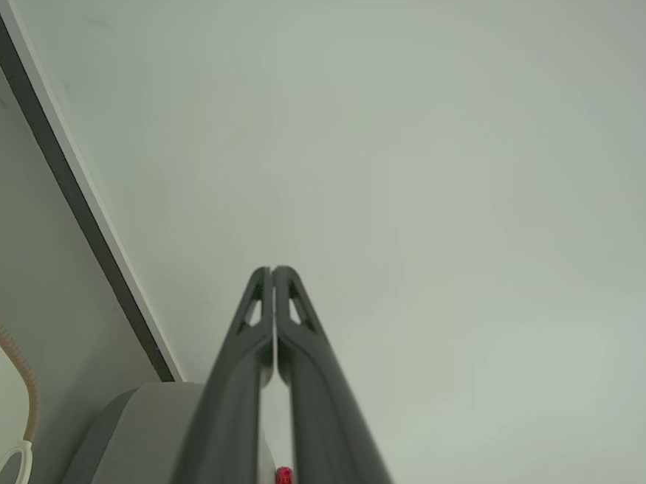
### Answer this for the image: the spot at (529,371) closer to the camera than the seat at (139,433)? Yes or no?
No.

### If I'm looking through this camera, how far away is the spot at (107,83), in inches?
It's roughly 21.4 in from the lens.

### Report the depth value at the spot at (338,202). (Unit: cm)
It's 68.2 cm away.

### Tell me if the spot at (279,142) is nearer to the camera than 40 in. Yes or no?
Yes.

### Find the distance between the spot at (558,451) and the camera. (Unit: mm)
1136 mm, roughly.

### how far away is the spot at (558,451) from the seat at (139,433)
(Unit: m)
It comes to 1.188 m.

